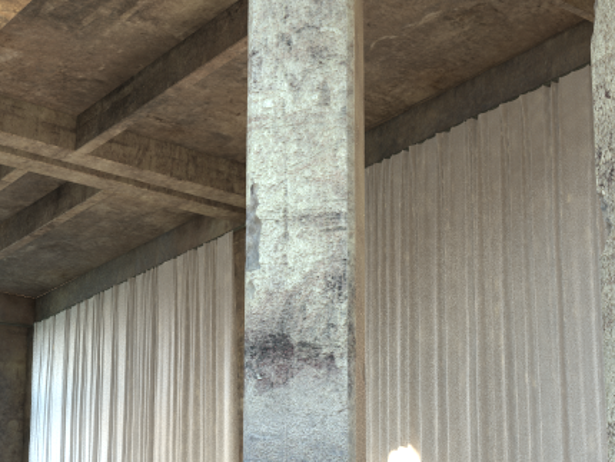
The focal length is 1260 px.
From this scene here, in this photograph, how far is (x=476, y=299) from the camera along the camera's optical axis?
52.9 ft

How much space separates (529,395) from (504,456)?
2.79ft

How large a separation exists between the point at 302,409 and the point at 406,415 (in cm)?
1351

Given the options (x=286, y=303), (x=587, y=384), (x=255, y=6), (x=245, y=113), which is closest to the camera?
(x=286, y=303)

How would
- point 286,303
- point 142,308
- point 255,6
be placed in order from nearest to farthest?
point 286,303 → point 255,6 → point 142,308

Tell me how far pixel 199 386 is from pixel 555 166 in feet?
27.2

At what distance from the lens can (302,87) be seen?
3.89 metres

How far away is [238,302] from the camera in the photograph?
2112 cm

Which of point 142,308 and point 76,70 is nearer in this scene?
point 76,70

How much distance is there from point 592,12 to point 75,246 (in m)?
12.7

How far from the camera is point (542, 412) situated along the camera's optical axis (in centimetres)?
1481

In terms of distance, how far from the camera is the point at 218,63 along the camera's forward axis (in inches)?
628

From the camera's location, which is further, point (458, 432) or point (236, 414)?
point (236, 414)

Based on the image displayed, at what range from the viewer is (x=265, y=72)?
393 cm

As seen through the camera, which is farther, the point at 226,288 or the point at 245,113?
the point at 226,288

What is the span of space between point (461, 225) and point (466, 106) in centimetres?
173

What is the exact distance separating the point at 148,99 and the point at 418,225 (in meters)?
3.97

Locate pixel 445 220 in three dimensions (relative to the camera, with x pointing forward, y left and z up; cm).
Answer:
(1699, -185, 12)

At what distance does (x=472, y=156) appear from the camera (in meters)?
16.8

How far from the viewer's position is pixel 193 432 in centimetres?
2108

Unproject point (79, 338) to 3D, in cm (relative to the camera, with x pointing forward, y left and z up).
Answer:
(2530, 455, -216)

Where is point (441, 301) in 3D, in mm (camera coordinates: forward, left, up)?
(16770, -1786, -935)

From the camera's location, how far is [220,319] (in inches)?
832
